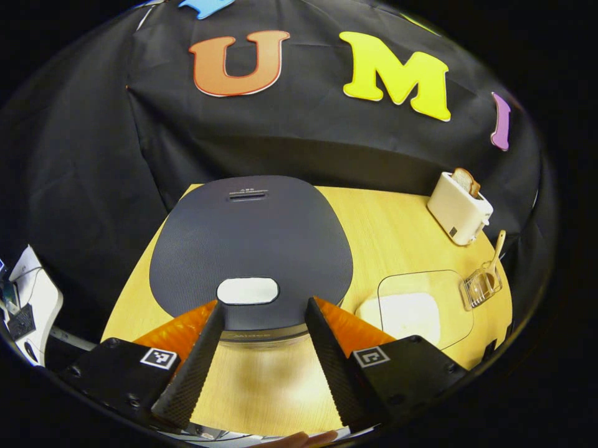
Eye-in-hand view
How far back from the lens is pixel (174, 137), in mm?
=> 528 millimetres.
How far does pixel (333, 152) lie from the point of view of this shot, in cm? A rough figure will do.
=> 54 centimetres.
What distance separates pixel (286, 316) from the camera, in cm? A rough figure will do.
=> 15 centimetres.
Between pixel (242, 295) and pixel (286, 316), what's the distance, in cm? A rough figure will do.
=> 4 centimetres.
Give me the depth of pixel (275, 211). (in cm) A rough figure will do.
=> 23 centimetres.
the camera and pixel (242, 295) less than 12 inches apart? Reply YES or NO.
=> YES.
